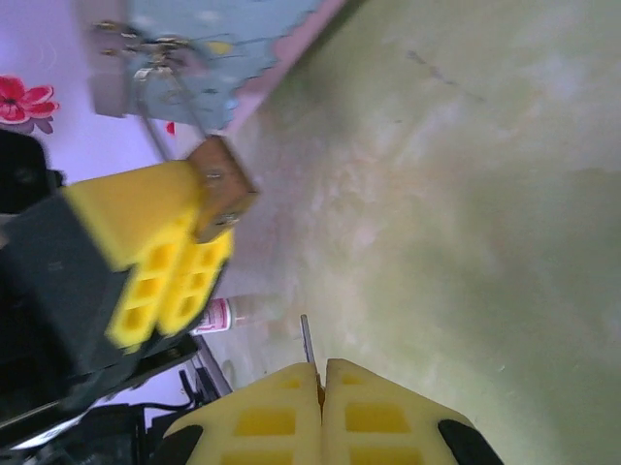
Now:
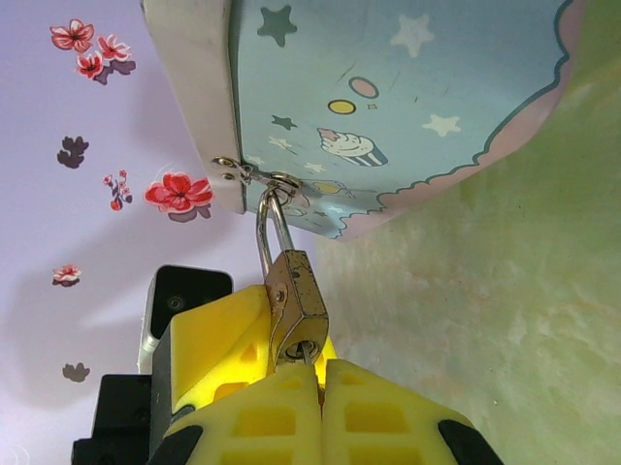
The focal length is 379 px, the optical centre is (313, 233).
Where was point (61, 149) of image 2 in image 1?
out of view
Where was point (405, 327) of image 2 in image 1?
[245, 228]
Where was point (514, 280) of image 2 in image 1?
[318, 154]
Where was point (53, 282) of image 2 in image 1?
out of view
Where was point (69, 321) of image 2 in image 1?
out of view
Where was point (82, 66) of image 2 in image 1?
out of view
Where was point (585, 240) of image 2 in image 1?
[360, 104]
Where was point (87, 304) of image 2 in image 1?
out of view
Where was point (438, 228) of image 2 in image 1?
[270, 122]
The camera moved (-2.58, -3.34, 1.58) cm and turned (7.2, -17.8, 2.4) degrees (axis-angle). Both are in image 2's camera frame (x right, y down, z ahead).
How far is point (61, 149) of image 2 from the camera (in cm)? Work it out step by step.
In image 1: out of view, so can't triangulate
Estimated depth ≈ 63.6 cm
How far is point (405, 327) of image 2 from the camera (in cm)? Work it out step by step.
In image 1: (245, 228)
Lens distortion: small
With the camera's turn undone = (245, 228) rotated by (-7.2, 17.8, -2.4) degrees = (365, 276)
Parallax in y = 276 − 327 = -51 px
Pixels from centre = 276 − 233 = 43 px
Depth = (focal length × move down − pixels from centre × move ahead) / parallax = (379 × (-3.34) − 43 × 1.58) / (-51) = (-1265.86 − 67.94) / (-51) = -1333.8 / (-51) = 26.2 cm
